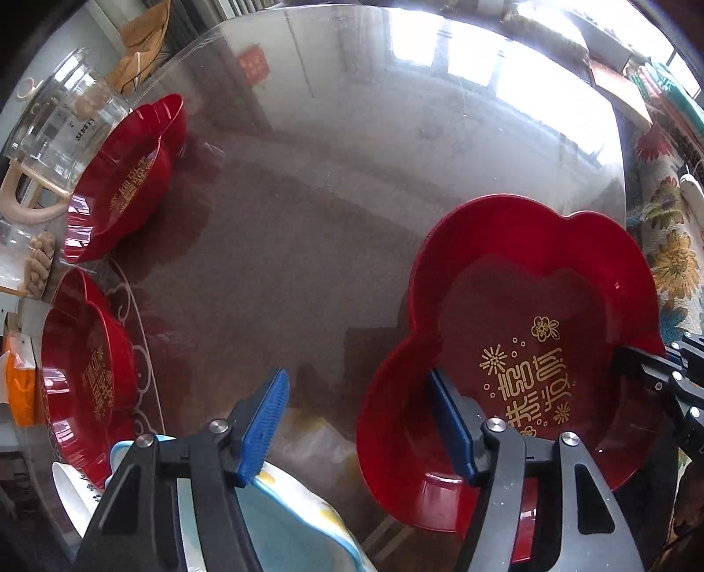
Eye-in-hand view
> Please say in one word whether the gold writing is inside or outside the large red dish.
Inside
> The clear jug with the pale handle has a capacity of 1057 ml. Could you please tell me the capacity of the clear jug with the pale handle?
1057 ml
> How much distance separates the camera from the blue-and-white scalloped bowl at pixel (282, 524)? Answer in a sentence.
The distance from the camera to the blue-and-white scalloped bowl at pixel (282, 524) is 0.111 m.
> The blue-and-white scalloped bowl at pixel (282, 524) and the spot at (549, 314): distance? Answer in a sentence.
The distance of the blue-and-white scalloped bowl at pixel (282, 524) from the spot at (549, 314) is about 0.188 m.
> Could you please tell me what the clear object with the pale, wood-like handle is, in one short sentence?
It is a clear jug.
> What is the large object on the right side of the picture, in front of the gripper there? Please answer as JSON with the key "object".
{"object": "red flower-shaped bowl with gold designs"}
